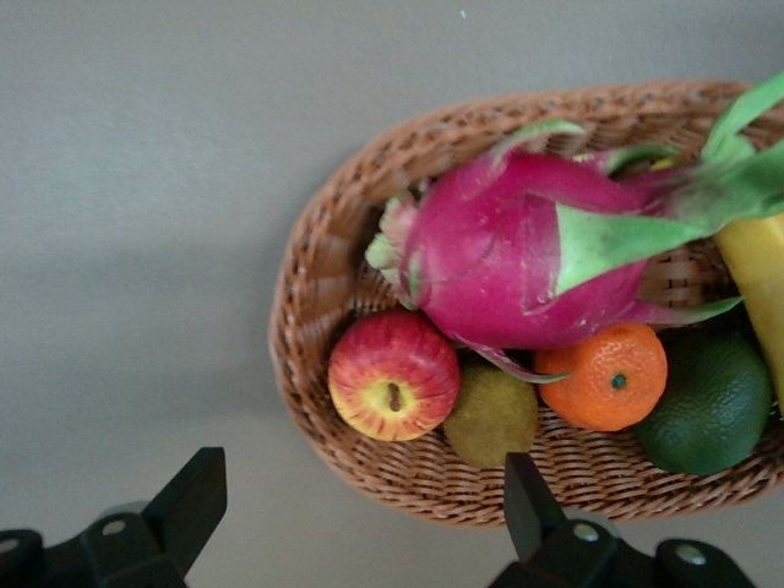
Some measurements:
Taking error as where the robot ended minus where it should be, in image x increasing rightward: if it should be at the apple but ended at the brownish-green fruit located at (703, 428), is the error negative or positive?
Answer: positive
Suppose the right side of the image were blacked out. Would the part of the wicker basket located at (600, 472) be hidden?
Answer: yes
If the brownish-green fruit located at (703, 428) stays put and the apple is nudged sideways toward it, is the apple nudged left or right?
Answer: right
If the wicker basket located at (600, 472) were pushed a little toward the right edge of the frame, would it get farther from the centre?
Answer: yes
